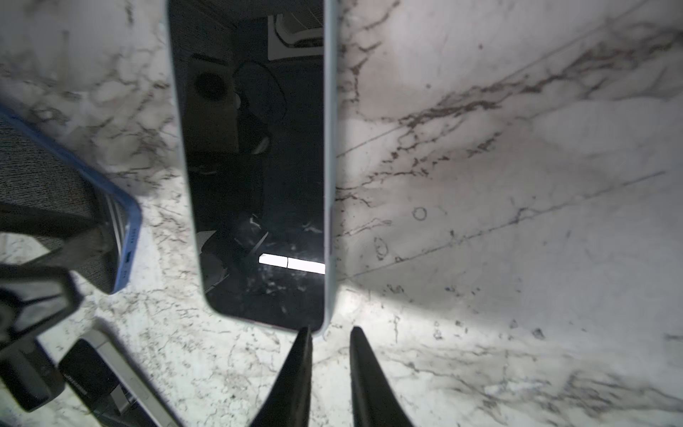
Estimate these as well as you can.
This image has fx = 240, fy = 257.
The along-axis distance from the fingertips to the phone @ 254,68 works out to 1.9 inches.
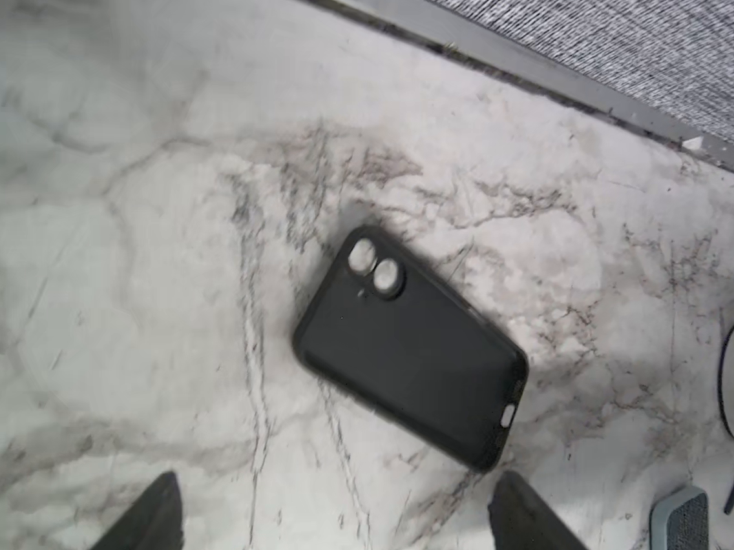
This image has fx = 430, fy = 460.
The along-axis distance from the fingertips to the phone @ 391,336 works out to 4.8 inches.
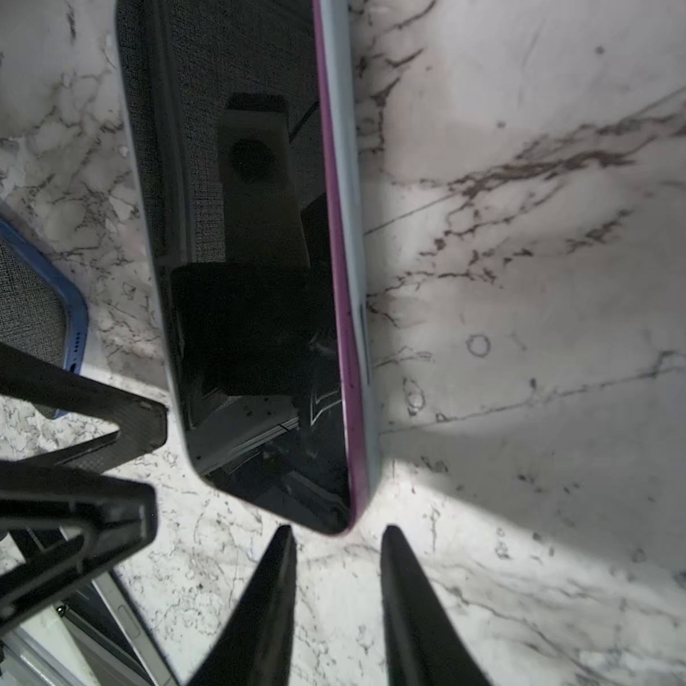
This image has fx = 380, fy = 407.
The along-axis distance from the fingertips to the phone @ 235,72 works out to 2.2 inches.
